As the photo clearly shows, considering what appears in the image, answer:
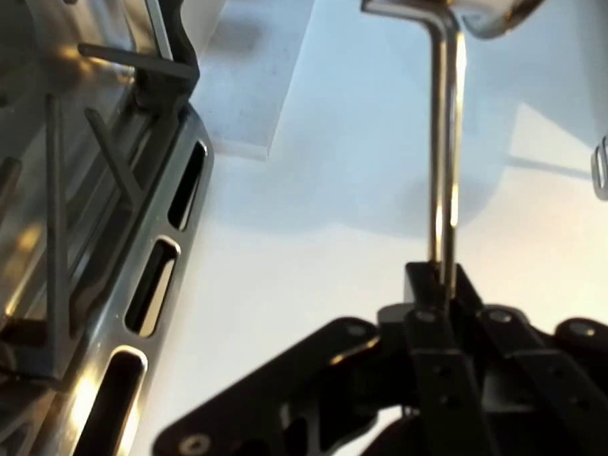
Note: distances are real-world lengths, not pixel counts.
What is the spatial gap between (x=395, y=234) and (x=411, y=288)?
1.018ft

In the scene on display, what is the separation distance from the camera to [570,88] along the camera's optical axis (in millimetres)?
582

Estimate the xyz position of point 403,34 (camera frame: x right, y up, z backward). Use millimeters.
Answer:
(128, 249, -628)

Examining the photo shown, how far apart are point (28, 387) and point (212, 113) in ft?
1.075

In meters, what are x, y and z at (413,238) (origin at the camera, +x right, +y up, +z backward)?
(0.103, -0.010, -0.451)

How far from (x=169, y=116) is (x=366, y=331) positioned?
0.342 m

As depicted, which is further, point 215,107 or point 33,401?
point 215,107

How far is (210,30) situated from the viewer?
58.3cm

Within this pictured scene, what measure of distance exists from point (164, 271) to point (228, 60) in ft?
0.992

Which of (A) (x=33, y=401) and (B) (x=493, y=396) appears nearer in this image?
(B) (x=493, y=396)

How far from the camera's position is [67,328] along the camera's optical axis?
0.287m

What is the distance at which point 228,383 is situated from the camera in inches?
14.75

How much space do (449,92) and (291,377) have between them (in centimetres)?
8.7

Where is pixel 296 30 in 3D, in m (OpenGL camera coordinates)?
(-0.008, 0.243, -0.610)

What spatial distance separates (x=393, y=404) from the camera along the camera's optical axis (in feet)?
0.410

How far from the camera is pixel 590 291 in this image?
16.57 inches

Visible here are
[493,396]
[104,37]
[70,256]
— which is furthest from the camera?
[104,37]

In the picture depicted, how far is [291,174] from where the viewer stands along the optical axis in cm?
48.9

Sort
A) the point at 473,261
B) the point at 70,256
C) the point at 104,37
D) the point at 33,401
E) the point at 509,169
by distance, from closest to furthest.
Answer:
the point at 33,401
the point at 70,256
the point at 104,37
the point at 473,261
the point at 509,169

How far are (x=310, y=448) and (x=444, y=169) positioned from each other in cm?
8.5

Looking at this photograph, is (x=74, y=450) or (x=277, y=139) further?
(x=277, y=139)

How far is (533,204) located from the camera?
0.474 metres

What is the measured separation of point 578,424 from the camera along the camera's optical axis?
0.253 feet
